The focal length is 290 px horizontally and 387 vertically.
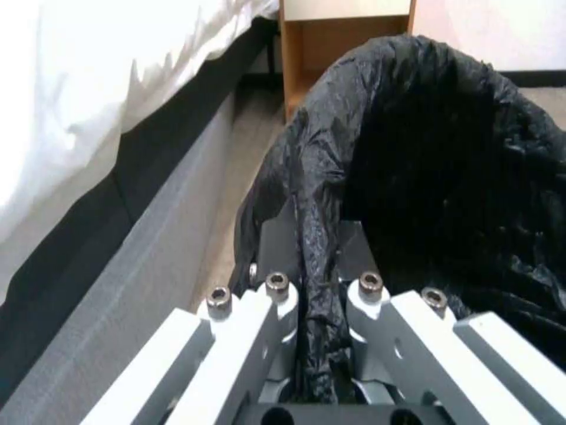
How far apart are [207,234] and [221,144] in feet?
0.750

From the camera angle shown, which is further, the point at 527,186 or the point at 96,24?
the point at 96,24

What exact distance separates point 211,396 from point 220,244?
65.2cm

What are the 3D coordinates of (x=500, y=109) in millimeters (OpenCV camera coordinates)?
(128, -47, 170)

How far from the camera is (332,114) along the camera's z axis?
0.127m

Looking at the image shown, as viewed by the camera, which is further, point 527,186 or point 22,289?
point 22,289

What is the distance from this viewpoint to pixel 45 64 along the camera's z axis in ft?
0.771

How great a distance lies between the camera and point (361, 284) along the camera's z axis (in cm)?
9.2

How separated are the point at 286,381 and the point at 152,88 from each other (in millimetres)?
379

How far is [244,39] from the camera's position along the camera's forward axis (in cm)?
83.6

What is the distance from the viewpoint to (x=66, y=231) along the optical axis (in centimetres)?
33.4

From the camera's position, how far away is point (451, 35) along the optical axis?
42.37 inches

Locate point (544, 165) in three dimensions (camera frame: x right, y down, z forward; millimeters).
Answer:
(153, -22, 168)

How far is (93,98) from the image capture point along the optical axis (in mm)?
283

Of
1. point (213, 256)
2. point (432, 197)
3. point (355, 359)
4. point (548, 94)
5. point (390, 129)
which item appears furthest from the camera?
point (548, 94)

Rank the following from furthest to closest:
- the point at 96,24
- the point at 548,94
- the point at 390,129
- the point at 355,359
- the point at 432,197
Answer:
1. the point at 548,94
2. the point at 96,24
3. the point at 432,197
4. the point at 390,129
5. the point at 355,359

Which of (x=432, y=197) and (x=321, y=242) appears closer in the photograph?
(x=321, y=242)

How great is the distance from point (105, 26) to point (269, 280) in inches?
12.07

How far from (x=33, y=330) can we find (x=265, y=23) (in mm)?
957

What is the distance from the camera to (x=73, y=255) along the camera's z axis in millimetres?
348

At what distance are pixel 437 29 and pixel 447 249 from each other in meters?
1.123

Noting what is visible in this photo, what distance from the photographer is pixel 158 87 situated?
401mm

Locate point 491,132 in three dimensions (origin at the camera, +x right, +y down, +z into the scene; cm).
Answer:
(12.7, -3.8, 17.6)
